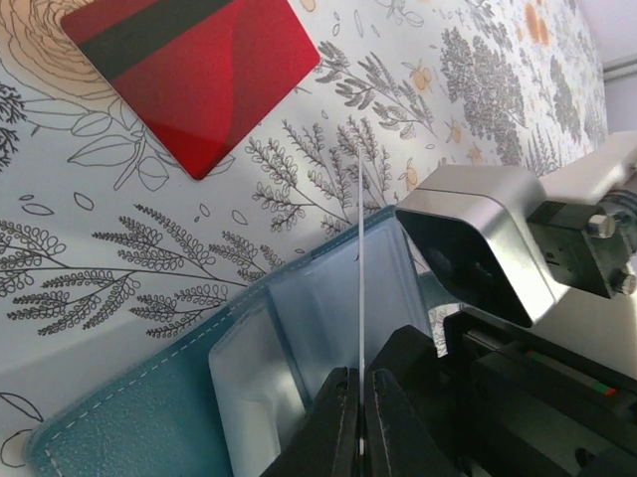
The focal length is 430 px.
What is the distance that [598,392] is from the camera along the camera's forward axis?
11.0 cm

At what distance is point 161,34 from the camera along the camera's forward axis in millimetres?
134

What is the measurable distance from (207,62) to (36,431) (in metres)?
0.114

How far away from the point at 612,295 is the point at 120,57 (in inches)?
5.72

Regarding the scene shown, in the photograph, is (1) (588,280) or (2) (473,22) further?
(2) (473,22)

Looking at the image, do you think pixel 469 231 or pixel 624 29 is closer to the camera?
pixel 469 231

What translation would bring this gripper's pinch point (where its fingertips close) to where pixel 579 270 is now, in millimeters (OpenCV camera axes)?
(54, -26, 6)

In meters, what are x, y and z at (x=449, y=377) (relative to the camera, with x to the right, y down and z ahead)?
(0.050, 0.053, 0.160)

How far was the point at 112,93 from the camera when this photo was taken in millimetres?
123

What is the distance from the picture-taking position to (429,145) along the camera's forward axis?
24.6 centimetres

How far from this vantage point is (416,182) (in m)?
0.231

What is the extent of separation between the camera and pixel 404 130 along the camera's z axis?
0.227 m

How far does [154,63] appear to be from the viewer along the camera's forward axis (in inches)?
5.20

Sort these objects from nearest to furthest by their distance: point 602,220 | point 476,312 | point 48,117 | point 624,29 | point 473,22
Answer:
point 602,220, point 48,117, point 476,312, point 473,22, point 624,29

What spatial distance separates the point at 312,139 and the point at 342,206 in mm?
31

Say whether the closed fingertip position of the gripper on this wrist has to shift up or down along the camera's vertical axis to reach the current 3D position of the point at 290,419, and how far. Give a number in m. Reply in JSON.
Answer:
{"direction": "down", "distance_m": 0.029}

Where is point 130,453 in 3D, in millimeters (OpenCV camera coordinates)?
(-49, 57, 117)

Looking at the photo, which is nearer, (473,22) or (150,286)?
(150,286)

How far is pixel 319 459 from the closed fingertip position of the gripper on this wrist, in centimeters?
3.9

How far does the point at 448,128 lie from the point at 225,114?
16.4 cm

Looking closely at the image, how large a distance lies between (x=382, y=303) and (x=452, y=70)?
0.176 meters

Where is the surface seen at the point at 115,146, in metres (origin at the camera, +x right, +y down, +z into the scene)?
(-0.055, -0.025, 0.122)

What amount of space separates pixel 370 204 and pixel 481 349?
0.082 meters

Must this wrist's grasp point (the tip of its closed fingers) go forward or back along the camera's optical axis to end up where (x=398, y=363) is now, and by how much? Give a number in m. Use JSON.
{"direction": "forward", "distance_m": 0.060}

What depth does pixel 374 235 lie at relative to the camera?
0.188 metres

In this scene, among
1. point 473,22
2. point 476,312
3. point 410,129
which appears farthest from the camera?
point 473,22

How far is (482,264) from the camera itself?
0.113 meters
